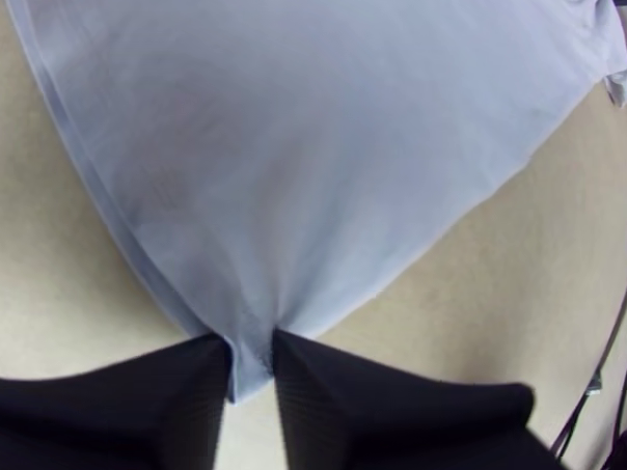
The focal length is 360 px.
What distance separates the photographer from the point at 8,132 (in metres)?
0.083

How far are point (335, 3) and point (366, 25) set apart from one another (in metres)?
0.016

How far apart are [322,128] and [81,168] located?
0.083m

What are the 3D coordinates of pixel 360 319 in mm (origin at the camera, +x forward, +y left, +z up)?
(133, -18, -31)

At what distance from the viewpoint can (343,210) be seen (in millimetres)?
128

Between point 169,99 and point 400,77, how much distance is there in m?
0.094

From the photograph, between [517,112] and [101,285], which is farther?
[517,112]

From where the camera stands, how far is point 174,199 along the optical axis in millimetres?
106

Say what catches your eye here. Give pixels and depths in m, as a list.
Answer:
- t-shirt (317,145): 0.125 m

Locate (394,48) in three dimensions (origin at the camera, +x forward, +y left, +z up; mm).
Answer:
(140, -39, 81)

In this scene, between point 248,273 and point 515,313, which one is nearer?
point 248,273

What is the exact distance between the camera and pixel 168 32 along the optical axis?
104mm

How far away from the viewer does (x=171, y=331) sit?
10.5 centimetres

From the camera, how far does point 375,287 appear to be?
0.441ft

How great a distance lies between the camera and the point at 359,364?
71 millimetres

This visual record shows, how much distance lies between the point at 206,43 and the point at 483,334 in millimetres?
178

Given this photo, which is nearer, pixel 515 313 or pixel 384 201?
pixel 384 201

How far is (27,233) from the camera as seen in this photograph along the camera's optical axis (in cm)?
8.7
